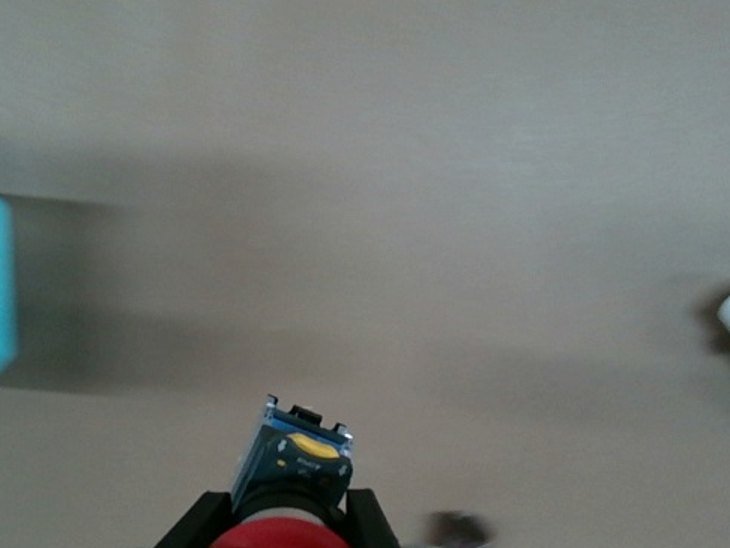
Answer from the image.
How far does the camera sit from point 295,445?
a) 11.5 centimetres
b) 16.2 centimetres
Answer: b
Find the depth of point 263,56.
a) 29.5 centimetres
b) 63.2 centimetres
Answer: a
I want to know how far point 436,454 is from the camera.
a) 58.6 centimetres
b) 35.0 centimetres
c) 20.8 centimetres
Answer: b
